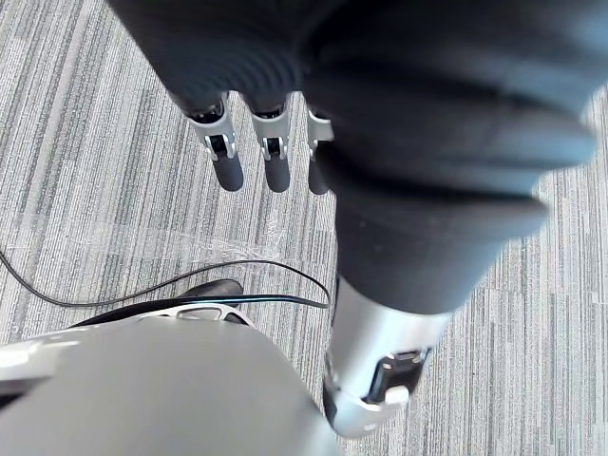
Please determine whether pixel x=453, y=324 is closer to the camera than pixel x=92, y=47.
=> No
From the camera, how far is pixel x=168, y=78?
=> 71 millimeters
How far from the camera would you say pixel x=328, y=166 is?
=> 63 millimeters
Which is more close to camera, pixel x=66, y=411 or pixel x=236, y=33?
=> Pixel x=236, y=33
Now find how far pixel x=328, y=166 is from pixel x=453, y=324.
=> 800 millimeters
What's the range from the camera to pixel x=238, y=418?
=> 122 millimeters
Say how far pixel x=238, y=418 is from pixel x=236, y=33.
=> 134 millimeters
